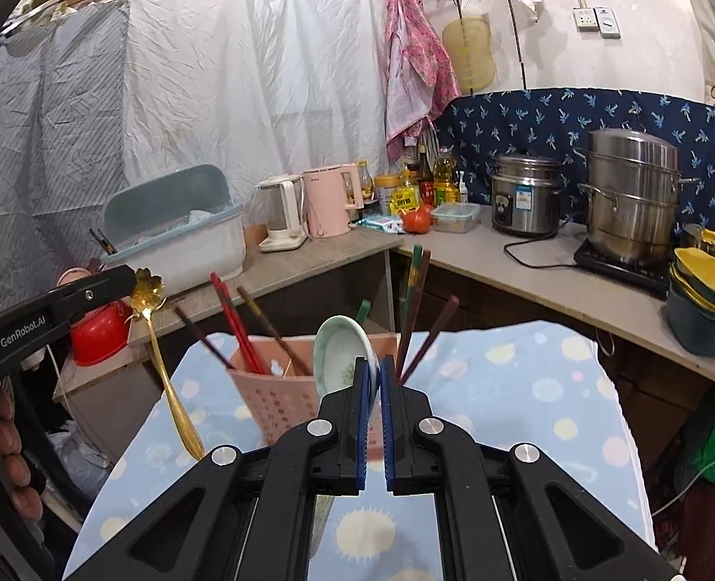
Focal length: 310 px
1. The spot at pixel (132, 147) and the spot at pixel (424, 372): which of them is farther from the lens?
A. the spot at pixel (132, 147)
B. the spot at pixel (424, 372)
A
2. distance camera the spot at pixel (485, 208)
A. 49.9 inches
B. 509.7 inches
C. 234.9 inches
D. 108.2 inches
A
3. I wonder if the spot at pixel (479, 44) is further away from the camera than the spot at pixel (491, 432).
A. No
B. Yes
B
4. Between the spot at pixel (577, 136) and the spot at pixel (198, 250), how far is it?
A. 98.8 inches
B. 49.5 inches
B
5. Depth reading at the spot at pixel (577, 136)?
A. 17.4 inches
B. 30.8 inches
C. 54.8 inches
B
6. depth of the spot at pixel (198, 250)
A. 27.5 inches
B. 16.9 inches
A
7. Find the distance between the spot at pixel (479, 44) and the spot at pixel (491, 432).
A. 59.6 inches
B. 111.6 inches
A
